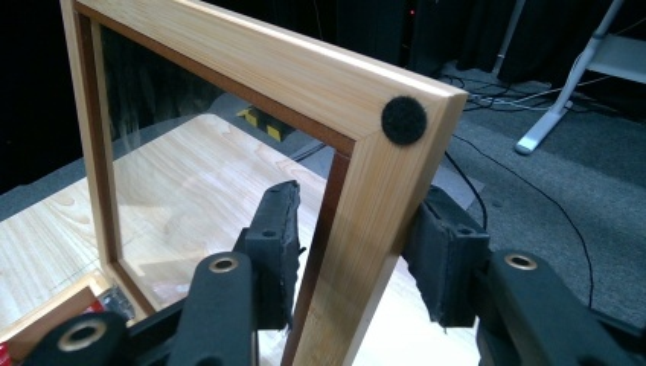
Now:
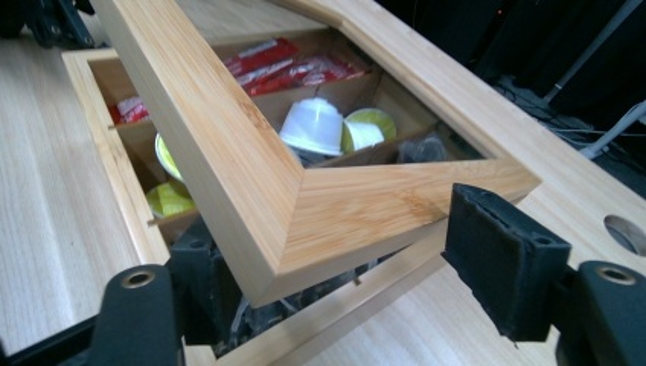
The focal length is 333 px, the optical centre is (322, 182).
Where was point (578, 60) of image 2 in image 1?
[509, 27]
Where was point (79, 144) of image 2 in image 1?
out of view
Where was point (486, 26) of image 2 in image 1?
[400, 36]
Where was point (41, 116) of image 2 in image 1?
out of view
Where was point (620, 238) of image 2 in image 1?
out of view
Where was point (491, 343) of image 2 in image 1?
out of view
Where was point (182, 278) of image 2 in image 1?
on the gripper
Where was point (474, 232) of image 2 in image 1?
on the gripper
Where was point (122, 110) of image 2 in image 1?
out of view
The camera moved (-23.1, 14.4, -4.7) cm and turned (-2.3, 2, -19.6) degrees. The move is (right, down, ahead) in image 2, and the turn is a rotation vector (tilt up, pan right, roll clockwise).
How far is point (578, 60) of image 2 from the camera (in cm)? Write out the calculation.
Same point in image 1: (509, 27)
Lens distortion: small
Without the rotation = (509, 27) rotated by (2.3, -2, 19.6) degrees = (540, 84)
Disparity in x = 540 - 578 = -38 px
Pixels from centre = 540 - 322 = 218 px
Depth = (focal length * move right - pixels from centre * move ahead) / disparity = (333 * (-23.1) - 218 * (-4.7)) / (-38) = (-7692.3 - (-1024.6)) / (-38) = -6667.7 / (-38) = 175.5 cm
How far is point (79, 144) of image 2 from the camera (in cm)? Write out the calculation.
Same point in image 1: out of view, so can't triangulate
Estimated depth ≈ 25.8 cm
